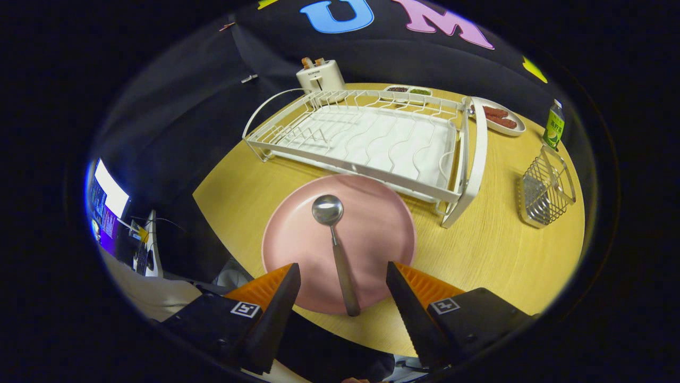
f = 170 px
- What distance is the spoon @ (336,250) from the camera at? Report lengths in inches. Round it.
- 8 inches
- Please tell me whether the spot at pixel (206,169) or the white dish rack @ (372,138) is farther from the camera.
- the spot at pixel (206,169)
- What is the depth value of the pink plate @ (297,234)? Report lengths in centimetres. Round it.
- 23 centimetres
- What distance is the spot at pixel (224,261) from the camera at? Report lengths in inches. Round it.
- 39 inches
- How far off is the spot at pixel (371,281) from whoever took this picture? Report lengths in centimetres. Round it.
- 17 centimetres
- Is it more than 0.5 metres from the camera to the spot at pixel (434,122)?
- no
